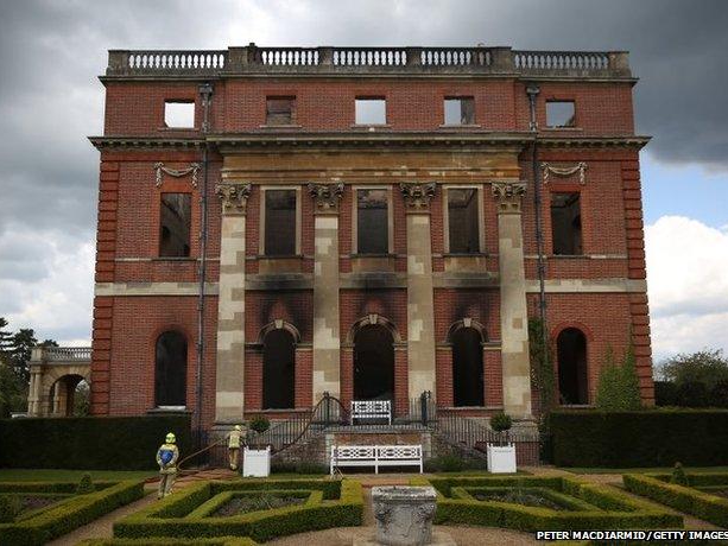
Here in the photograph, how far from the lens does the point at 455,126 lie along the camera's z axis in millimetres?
25169

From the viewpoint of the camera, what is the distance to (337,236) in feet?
80.2

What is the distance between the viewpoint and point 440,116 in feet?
83.1

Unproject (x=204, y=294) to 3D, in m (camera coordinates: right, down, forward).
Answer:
(-5.53, 0.76, 24.35)

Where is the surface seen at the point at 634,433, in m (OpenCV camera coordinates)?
(8.09, 4.81, 20.93)

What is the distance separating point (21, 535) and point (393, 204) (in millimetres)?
16467

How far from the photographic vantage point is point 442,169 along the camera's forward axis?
2479cm

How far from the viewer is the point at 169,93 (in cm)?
2530

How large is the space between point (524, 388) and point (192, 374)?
36.9 feet

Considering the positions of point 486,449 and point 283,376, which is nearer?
point 486,449

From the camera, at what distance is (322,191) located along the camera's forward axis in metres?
24.5

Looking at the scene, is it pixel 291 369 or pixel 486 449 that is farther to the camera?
pixel 291 369

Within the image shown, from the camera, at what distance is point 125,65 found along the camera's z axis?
1003 inches

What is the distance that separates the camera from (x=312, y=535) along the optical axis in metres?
12.3

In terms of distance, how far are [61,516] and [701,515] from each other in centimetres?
1175

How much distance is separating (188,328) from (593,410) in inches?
548

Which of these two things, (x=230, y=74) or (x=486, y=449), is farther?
(x=230, y=74)

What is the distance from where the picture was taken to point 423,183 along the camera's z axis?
80.9 ft

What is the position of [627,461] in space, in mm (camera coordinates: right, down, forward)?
(7824, 5586, 20790)

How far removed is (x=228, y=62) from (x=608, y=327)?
1649 centimetres

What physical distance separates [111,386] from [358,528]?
45.5 ft
